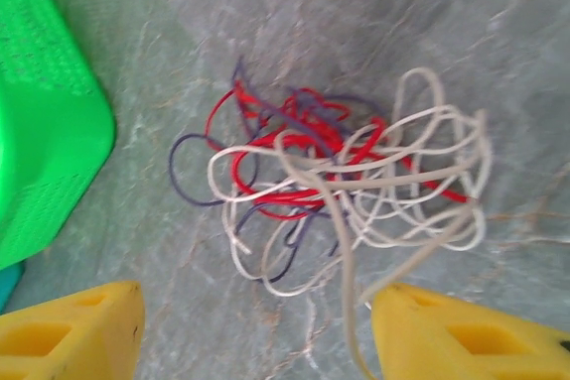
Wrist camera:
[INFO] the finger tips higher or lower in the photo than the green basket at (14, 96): lower
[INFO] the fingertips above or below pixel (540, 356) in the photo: above
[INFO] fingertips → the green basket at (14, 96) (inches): 7.7
